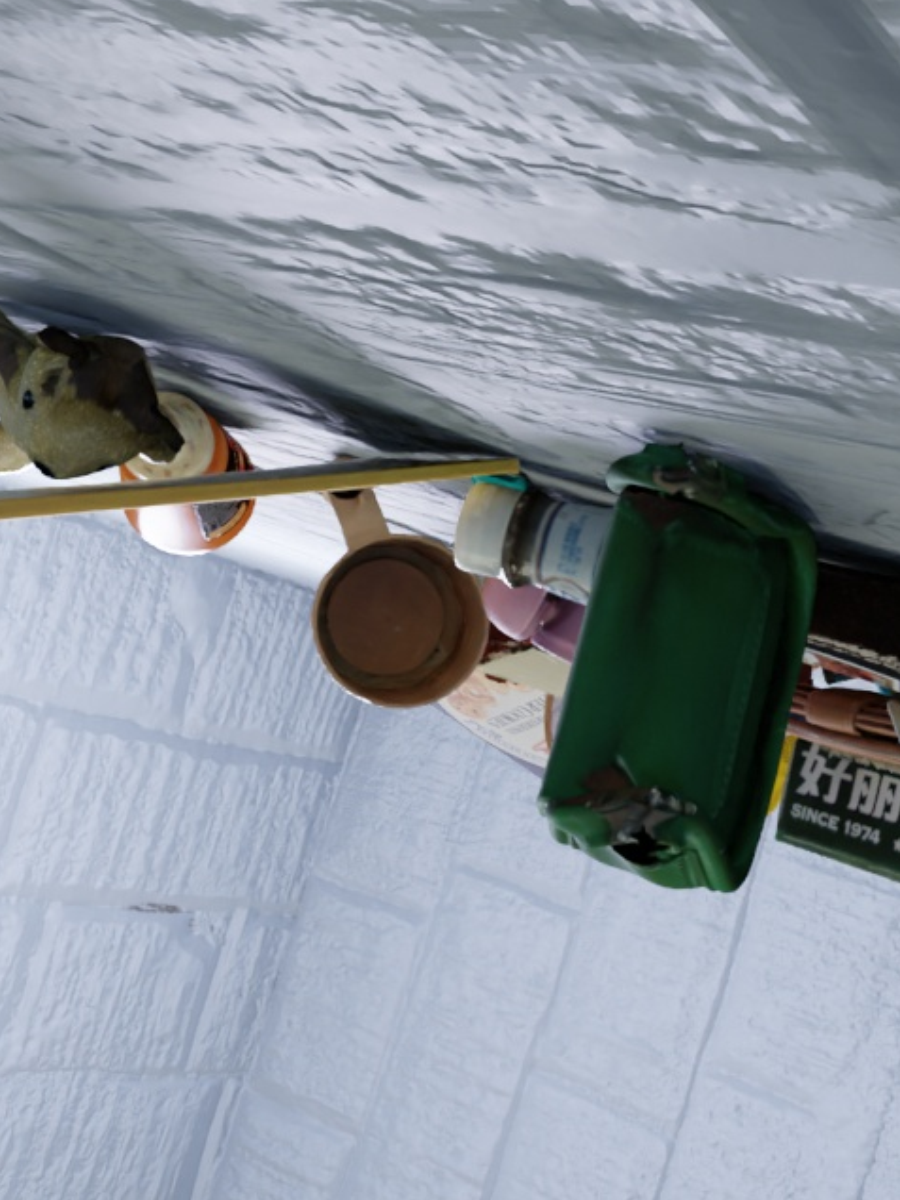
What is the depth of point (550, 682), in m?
0.856
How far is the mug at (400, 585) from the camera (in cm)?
86.8
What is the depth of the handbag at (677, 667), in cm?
54.4
